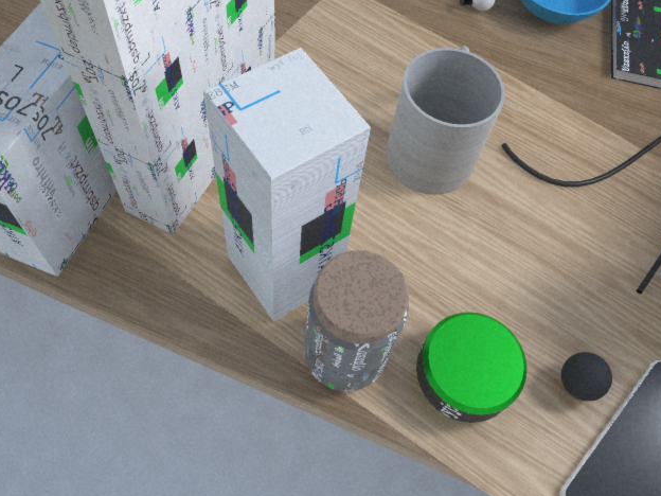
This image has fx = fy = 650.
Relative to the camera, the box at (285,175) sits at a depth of 36.8cm.
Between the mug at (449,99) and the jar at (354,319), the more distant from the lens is the mug.
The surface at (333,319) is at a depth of 42.4cm.
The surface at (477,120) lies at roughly 61.9cm from the camera.
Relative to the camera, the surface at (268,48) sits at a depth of 59.9cm.
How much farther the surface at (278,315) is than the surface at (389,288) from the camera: 10.9cm.
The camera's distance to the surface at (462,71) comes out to 59.3cm.
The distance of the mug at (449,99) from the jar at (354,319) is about 29.6cm.
